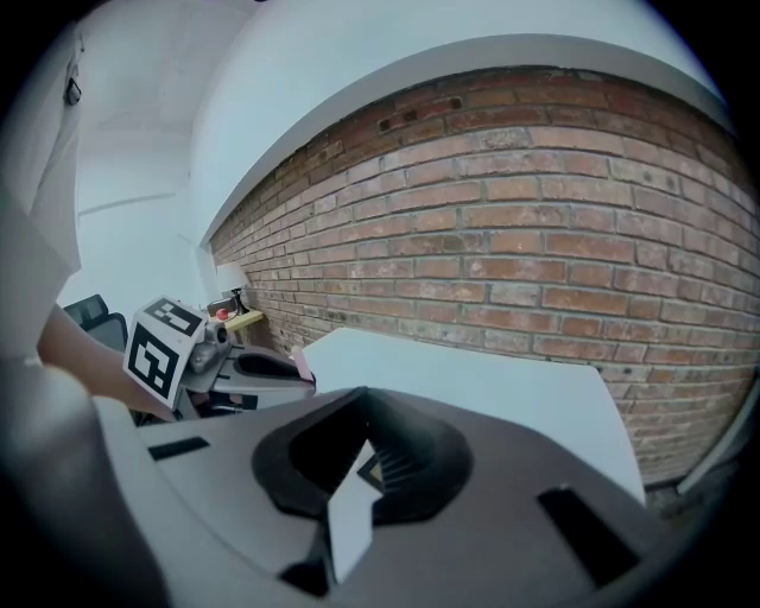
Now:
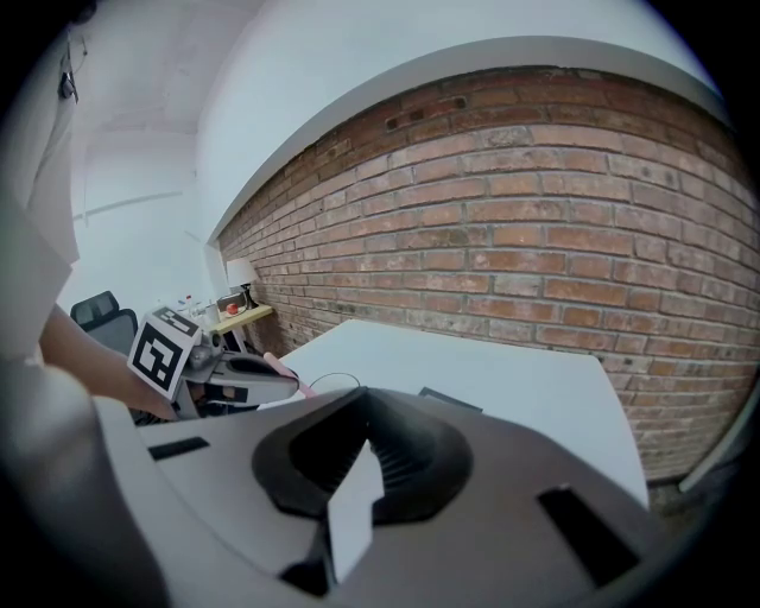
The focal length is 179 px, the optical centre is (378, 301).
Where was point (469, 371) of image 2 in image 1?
[464, 385]
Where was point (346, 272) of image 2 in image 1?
[336, 279]
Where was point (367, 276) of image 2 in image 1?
[358, 283]
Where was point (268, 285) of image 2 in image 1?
[259, 290]
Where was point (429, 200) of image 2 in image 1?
[422, 204]
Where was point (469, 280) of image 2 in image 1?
[464, 289]
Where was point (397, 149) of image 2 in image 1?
[389, 151]
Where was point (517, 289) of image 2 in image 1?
[514, 298]
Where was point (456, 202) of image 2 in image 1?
[451, 207]
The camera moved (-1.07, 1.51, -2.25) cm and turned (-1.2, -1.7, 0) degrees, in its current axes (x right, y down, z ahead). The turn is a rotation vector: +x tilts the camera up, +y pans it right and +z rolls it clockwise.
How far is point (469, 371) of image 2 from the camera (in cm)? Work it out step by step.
In image 1: (464, 385)
Lens distortion: too large to triangulate
Estimated depth ≈ 34.8 cm
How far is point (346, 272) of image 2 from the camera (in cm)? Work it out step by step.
In image 1: (336, 279)
Lens distortion: small
With the camera's turn undone = (336, 279) rotated by (1.2, 1.7, 0) degrees = (341, 275)
Disparity in x = 341 - 346 = -5 px, too small to triangulate
Estimated depth ≈ 64.2 cm
